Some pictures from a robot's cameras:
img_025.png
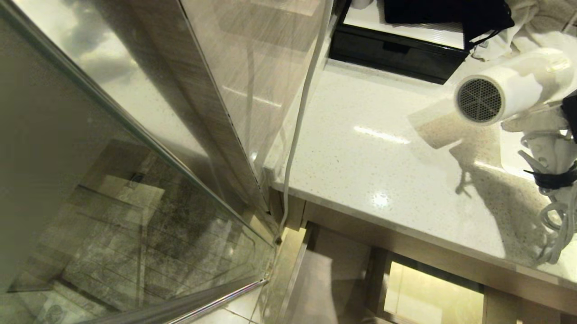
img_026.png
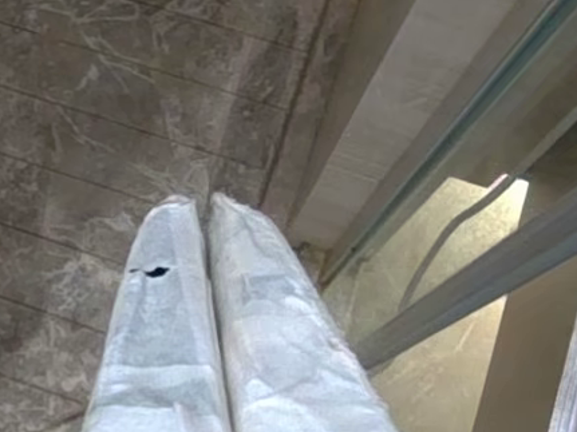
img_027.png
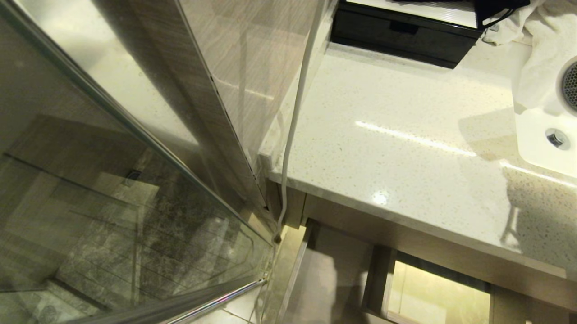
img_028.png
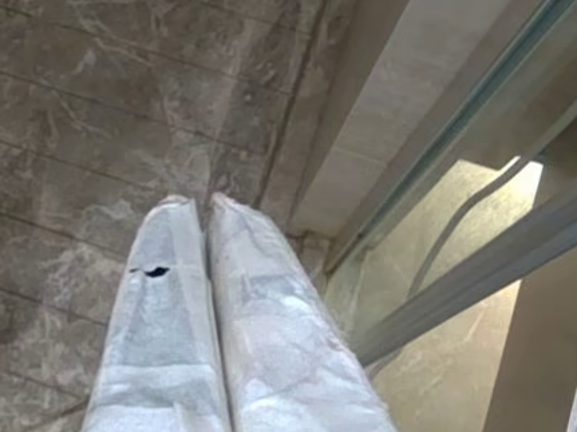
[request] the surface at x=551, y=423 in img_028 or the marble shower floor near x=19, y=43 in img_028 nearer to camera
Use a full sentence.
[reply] Between the surface at x=551, y=423 in img_028 and the marble shower floor near x=19, y=43 in img_028, the one that comes first in depth is the surface at x=551, y=423 in img_028.
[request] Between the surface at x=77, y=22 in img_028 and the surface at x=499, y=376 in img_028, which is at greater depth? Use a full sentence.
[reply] Of the surface at x=77, y=22 in img_028 and the surface at x=499, y=376 in img_028, the camera is farther from the surface at x=77, y=22 in img_028.
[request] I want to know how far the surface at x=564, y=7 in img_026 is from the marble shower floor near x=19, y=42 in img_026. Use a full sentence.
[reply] The 3D distance between the surface at x=564, y=7 in img_026 and the marble shower floor near x=19, y=42 in img_026 comes to 26.9 inches.
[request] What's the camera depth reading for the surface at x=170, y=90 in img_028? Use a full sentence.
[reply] In camera coordinates, the surface at x=170, y=90 in img_028 has a depth of 37.0 inches.
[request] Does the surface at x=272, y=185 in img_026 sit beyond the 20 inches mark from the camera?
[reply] yes
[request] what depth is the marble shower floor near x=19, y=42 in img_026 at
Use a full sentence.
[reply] The distance from the camera to the marble shower floor near x=19, y=42 in img_026 is 37.9 inches.
